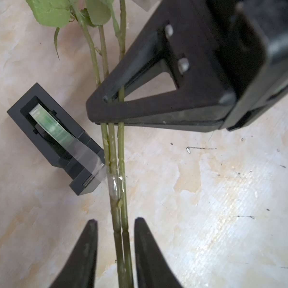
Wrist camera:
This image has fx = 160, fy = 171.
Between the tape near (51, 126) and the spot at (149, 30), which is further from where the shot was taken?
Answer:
tape near (51, 126)
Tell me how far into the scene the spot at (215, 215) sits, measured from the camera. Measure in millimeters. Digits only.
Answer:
198
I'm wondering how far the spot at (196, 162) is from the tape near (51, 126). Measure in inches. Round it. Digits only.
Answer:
7
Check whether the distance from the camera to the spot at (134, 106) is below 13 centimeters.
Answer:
yes
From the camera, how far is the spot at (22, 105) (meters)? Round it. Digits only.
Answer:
0.14
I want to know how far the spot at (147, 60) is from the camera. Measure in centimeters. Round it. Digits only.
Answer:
10
